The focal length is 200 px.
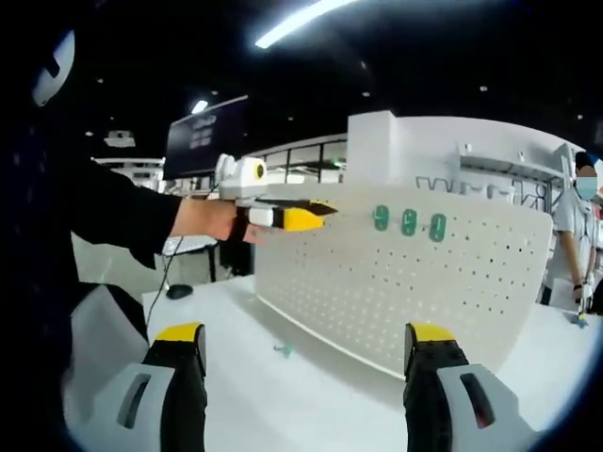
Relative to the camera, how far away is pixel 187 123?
0.791 m

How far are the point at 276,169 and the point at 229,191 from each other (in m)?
5.069

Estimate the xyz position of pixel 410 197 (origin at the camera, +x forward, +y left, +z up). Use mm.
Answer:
(295, -175, 60)

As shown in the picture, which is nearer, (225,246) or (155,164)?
(225,246)

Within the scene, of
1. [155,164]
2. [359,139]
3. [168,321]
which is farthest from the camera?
[155,164]

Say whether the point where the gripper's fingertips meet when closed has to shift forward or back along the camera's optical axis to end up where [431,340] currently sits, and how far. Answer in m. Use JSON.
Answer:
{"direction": "back", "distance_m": 0.052}

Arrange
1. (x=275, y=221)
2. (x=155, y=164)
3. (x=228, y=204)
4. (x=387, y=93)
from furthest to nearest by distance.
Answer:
(x=155, y=164), (x=387, y=93), (x=228, y=204), (x=275, y=221)

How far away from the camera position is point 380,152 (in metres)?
2.525

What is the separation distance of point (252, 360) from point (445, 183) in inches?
109.09

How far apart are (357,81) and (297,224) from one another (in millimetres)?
2670

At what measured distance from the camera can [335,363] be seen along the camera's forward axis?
14.33 inches

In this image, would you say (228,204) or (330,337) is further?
(330,337)

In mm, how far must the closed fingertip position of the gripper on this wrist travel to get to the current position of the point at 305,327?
408

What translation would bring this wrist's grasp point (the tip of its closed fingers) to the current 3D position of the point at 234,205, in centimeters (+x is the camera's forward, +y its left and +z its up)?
(17.1, 12.3, 9.9)

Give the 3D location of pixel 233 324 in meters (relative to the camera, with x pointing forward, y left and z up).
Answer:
(0.469, 0.192, -0.244)

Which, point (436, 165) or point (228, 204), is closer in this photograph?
point (228, 204)

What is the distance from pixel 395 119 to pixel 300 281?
3.012 m

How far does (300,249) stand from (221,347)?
0.304m

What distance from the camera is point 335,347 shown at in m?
0.417

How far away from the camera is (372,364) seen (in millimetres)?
348

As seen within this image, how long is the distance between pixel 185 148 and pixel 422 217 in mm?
1025

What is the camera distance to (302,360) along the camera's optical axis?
37.1cm

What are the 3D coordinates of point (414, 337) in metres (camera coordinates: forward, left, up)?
(0.084, -0.058, -0.056)

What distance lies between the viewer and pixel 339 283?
16.01 inches

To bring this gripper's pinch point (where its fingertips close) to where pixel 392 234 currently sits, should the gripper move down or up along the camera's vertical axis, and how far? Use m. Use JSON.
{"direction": "up", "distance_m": 0.054}

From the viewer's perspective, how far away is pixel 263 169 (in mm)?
310

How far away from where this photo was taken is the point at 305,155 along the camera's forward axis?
4324 mm
